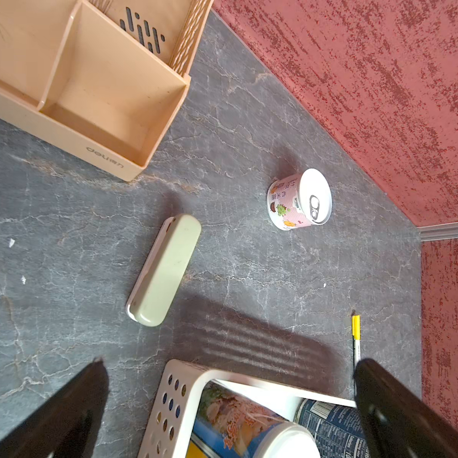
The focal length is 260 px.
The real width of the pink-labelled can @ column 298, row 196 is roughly 0.10 meters.
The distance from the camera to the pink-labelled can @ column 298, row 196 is 0.34 meters.
